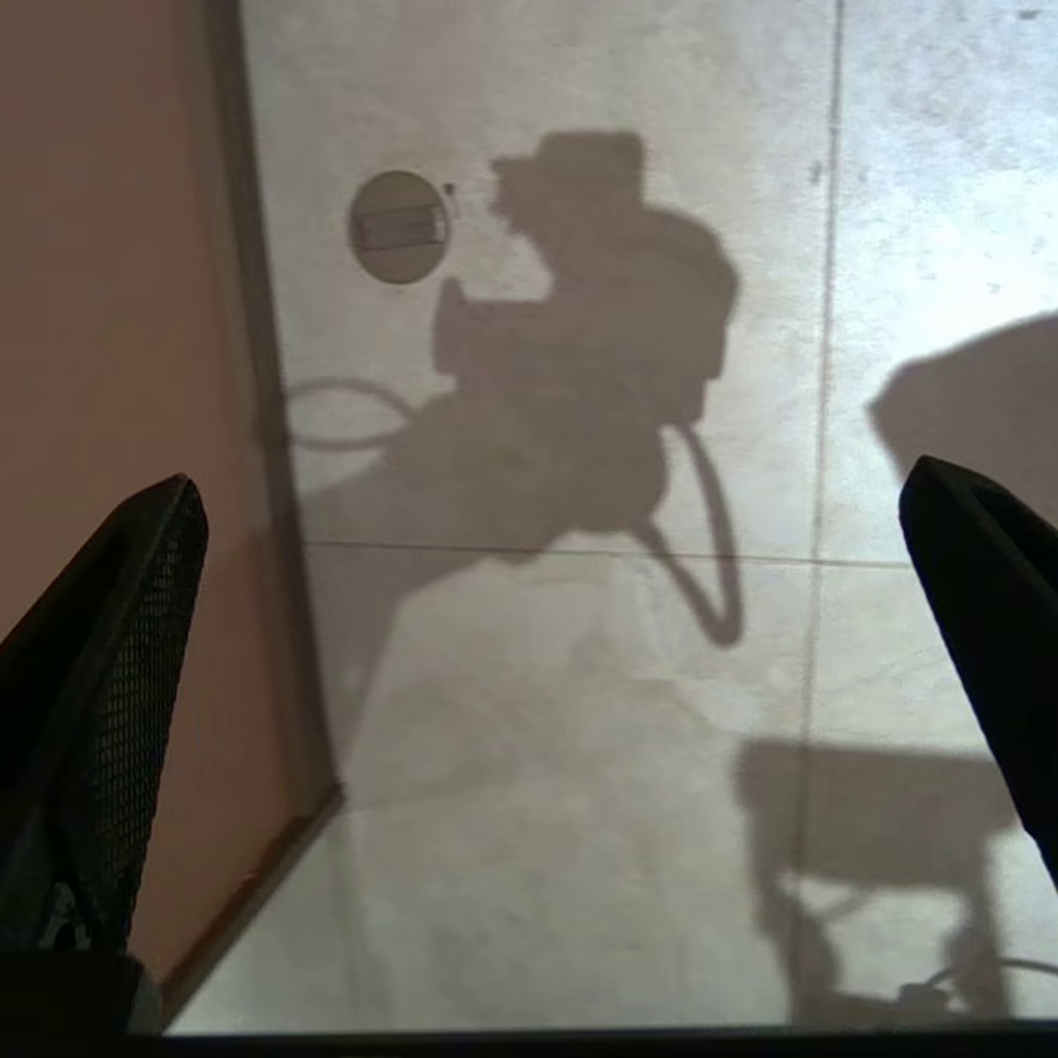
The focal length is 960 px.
Please work out how wide the round floor drain at (398,215) is. Measure in cm. A rough figure will do.

6

distance camera the round floor drain at (398,215)
Measure in cm. A rough figure will do.

52

